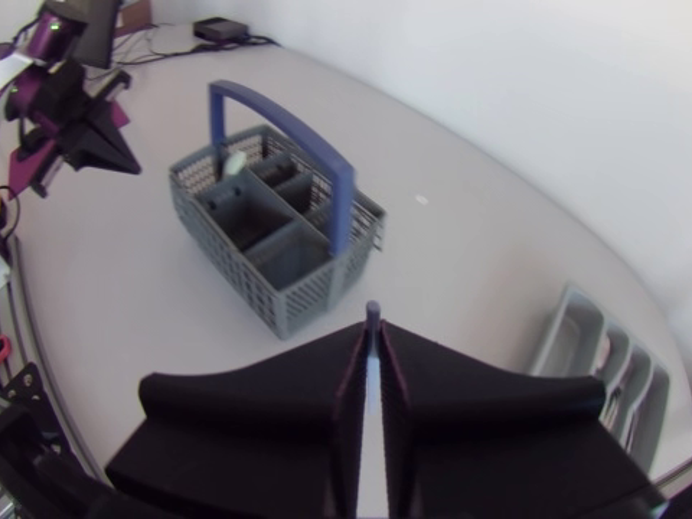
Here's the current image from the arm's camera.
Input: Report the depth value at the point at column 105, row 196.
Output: Around 447 millimeters
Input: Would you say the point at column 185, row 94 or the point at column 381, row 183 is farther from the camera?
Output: The point at column 185, row 94
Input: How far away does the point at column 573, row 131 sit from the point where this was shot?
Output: Around 506 millimeters
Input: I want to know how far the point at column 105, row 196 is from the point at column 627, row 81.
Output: Around 955 millimeters
